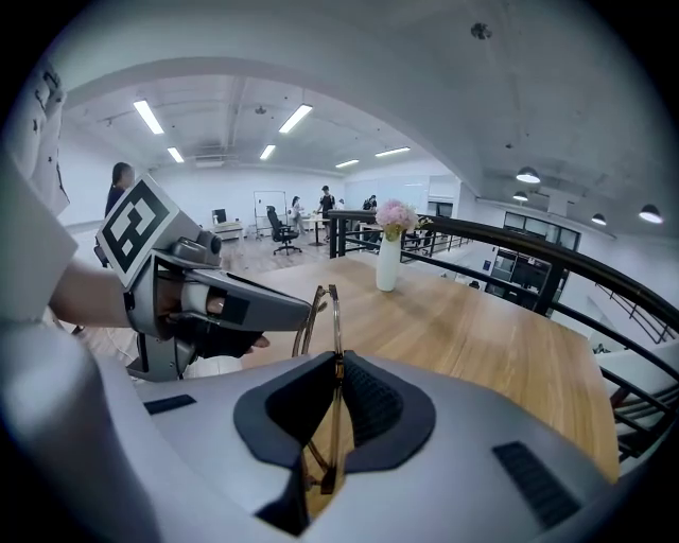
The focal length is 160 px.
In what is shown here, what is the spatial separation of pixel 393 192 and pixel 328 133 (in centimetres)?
270.6

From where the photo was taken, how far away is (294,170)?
5313 mm

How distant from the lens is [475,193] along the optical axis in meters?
4.128

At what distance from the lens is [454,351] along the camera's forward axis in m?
0.282

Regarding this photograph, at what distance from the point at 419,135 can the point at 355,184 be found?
384.4cm

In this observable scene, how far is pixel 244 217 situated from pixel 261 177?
1.566 meters

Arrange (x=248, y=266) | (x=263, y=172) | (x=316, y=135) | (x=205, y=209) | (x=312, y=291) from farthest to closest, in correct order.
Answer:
(x=263, y=172)
(x=205, y=209)
(x=316, y=135)
(x=248, y=266)
(x=312, y=291)

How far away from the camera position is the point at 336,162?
5.360 meters

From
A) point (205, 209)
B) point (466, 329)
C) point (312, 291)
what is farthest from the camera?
point (205, 209)

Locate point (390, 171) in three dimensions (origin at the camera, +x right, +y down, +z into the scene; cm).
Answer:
(170.0, -341.1, 473.8)

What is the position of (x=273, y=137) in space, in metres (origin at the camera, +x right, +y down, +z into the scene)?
(-1.883, -3.799, 3.512)

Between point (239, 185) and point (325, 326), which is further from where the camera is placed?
point (239, 185)

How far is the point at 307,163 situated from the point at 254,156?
1917 millimetres

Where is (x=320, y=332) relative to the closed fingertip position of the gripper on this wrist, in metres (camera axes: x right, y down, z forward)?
(-0.038, 0.085, 0.247)

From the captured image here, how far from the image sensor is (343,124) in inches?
123.27

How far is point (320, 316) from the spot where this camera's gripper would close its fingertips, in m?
0.310

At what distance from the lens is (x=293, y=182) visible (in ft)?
17.794

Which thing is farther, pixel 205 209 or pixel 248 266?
pixel 205 209

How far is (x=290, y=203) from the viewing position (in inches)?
217.81

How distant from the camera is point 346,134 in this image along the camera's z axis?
367.4 cm

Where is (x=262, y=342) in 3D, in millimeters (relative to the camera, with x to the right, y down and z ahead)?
(-79, 71, 147)

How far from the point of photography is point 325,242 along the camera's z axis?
4.854 m

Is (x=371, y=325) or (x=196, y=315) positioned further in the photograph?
(x=371, y=325)

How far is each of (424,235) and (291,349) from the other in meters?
3.573

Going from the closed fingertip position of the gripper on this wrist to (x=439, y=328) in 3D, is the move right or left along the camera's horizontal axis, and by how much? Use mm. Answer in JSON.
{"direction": "right", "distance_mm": 258}

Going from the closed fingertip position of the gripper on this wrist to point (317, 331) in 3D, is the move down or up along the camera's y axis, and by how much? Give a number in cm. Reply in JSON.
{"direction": "down", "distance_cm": 8.4}

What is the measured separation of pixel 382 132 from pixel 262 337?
517.5 centimetres
